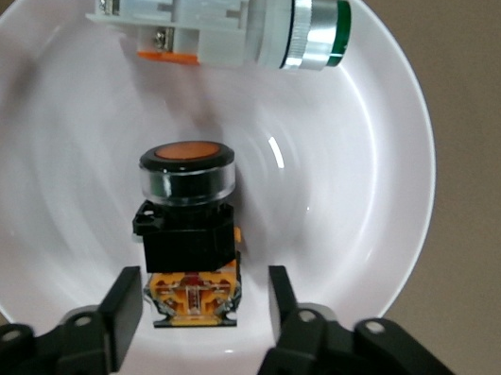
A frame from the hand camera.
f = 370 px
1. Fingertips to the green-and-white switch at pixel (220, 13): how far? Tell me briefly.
My estimate: 0.115 m.
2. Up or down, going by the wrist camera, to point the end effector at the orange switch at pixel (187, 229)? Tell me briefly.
Up in the wrist-cam view.
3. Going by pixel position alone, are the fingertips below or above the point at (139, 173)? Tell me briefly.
The fingertips appear below the point at (139, 173) in the photo.
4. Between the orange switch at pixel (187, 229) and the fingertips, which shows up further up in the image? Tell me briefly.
In the image, the orange switch at pixel (187, 229) appears further up.
